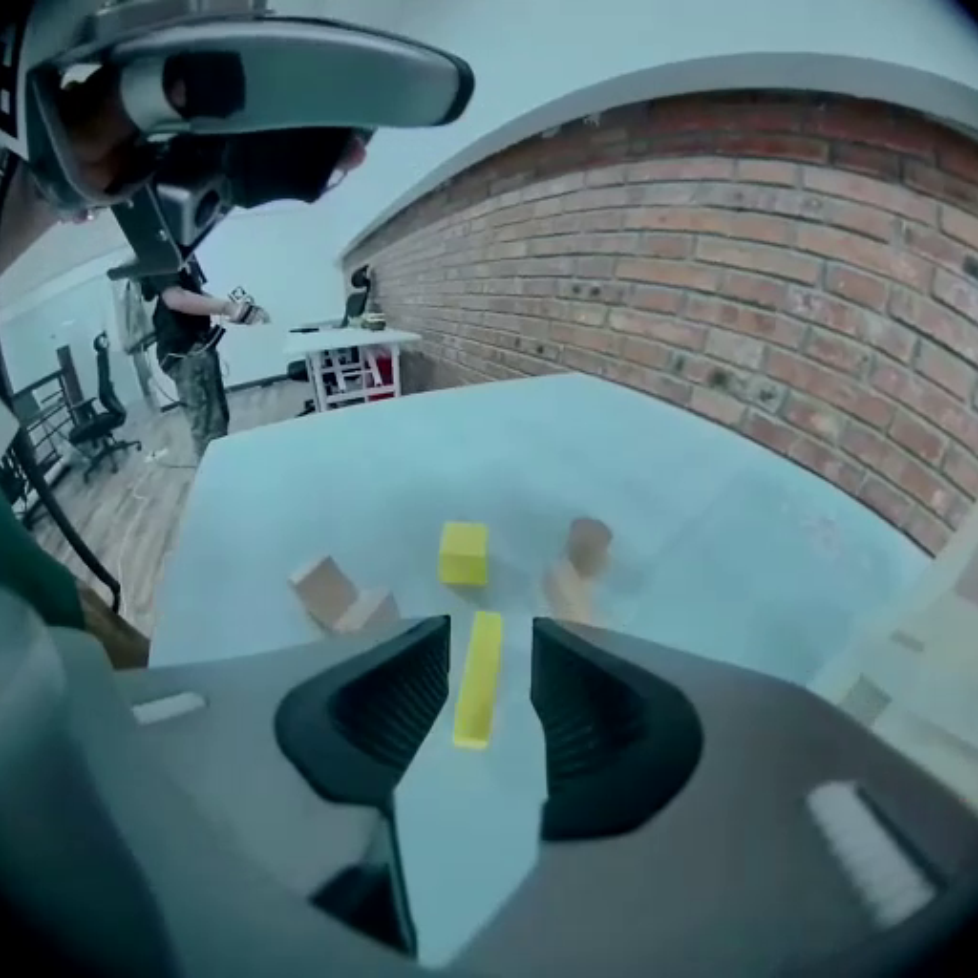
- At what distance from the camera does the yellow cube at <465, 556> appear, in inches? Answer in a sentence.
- The distance between the lens and the yellow cube at <465, 556> is 7.0 inches.
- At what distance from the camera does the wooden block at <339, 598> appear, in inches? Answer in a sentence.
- The distance between the lens and the wooden block at <339, 598> is 6.2 inches.
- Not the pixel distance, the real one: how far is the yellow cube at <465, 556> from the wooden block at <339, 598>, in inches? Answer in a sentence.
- Going straight from the yellow cube at <465, 556> to the wooden block at <339, 598> covers 3.2 inches.
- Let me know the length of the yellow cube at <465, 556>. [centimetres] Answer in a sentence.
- The maximum extent of the yellow cube at <465, 556> is roughly 4.3 centimetres.
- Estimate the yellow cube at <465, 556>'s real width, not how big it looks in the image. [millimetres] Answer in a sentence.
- The yellow cube at <465, 556> is approximately 30 millimetres in width.
